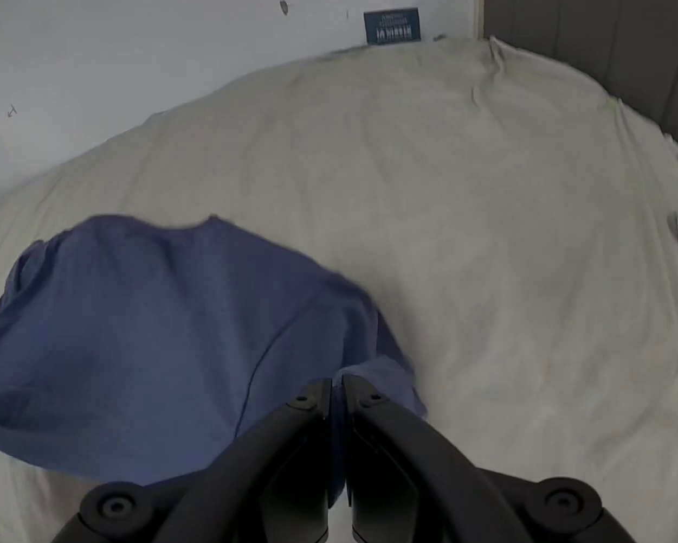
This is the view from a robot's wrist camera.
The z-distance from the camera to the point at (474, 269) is 9.8 inches.
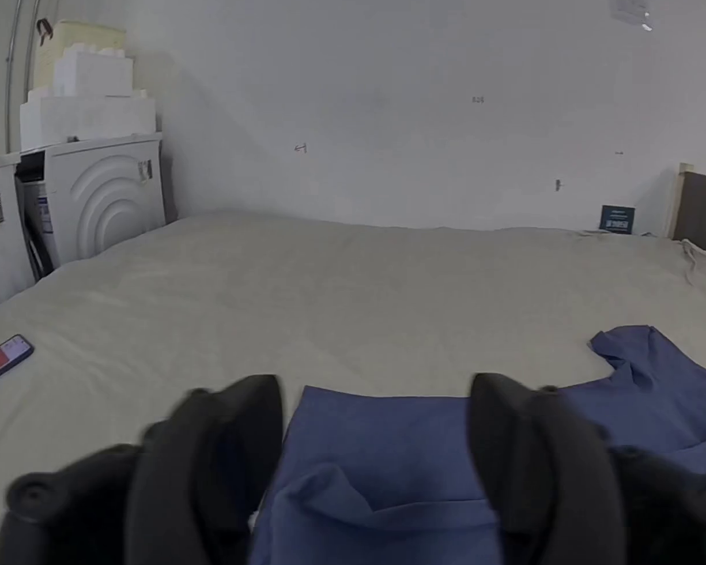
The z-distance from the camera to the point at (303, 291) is 25.2 inches.
